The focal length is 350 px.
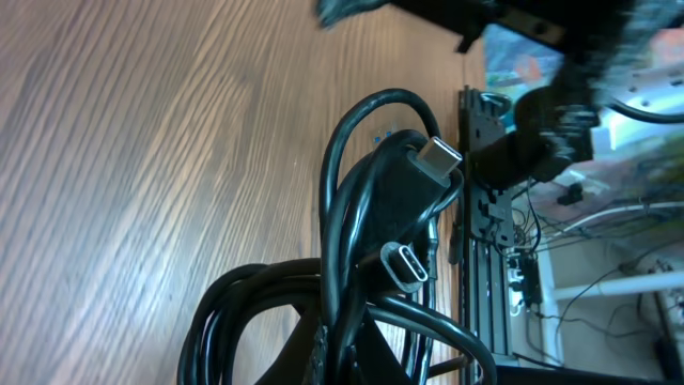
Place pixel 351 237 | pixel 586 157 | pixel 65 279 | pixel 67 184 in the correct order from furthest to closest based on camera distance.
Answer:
pixel 586 157
pixel 67 184
pixel 65 279
pixel 351 237

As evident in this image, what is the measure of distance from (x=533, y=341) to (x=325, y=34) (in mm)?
1586

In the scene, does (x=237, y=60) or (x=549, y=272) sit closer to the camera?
(x=237, y=60)

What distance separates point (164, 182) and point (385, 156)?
0.282 metres

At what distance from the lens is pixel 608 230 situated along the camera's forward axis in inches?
55.86

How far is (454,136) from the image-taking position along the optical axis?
512 millimetres

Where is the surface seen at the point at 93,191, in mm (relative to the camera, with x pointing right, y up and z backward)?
(-218, 1, -301)

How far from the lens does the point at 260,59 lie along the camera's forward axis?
16.63 inches

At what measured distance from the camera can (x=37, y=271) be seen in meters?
0.268

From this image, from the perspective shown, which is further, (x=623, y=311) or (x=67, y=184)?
(x=623, y=311)

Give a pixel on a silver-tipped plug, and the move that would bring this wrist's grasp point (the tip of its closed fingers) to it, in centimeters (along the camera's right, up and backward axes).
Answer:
[438,158], offset (3.4, 4.5, -2.4)

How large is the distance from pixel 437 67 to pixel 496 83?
23.31 inches

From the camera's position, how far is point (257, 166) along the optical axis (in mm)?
371

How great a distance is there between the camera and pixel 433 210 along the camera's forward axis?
11.9 centimetres

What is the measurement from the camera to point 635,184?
4.526 ft

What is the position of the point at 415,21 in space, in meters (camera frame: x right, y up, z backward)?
(0.120, 0.284, -0.573)

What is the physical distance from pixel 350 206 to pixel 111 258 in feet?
0.903

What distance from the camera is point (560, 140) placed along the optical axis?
1.127 ft
